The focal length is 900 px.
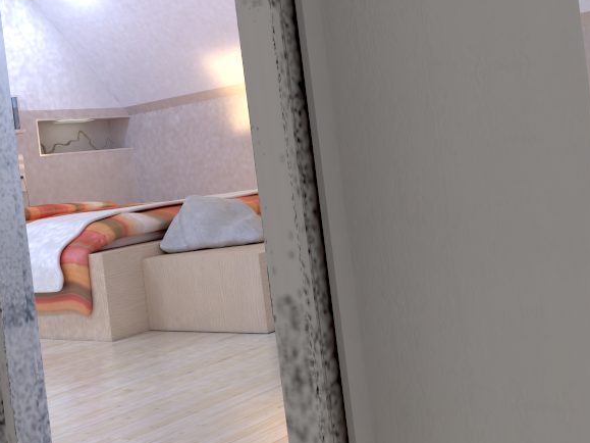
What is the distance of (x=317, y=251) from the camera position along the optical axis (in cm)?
151

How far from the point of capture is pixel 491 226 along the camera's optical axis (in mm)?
1380

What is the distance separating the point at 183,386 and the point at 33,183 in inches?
185

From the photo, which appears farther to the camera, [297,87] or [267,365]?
[267,365]

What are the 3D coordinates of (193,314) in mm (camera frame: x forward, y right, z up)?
(3673, -414, -376)

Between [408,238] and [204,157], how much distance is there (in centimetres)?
605

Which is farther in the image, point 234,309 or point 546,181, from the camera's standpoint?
point 234,309

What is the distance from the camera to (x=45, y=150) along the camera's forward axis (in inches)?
288

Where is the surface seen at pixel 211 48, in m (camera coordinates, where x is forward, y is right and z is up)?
(6.80, -0.64, 1.32)

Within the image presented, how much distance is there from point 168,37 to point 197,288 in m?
3.69

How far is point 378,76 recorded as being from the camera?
1.46 m

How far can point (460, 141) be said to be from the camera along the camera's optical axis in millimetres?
1392

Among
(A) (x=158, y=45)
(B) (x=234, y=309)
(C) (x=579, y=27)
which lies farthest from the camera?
(A) (x=158, y=45)

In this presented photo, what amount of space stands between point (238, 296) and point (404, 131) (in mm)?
2146

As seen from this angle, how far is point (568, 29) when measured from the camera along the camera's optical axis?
127 centimetres

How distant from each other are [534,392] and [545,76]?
46 cm

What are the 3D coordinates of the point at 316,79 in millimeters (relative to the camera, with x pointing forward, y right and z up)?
(1490, 35, 236)

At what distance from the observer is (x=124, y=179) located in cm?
780

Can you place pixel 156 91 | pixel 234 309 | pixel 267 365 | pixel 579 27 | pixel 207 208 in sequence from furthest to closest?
pixel 156 91
pixel 207 208
pixel 234 309
pixel 267 365
pixel 579 27

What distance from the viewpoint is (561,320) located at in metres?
1.34

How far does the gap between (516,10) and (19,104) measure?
619 centimetres

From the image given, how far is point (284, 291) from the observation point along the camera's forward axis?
141 centimetres
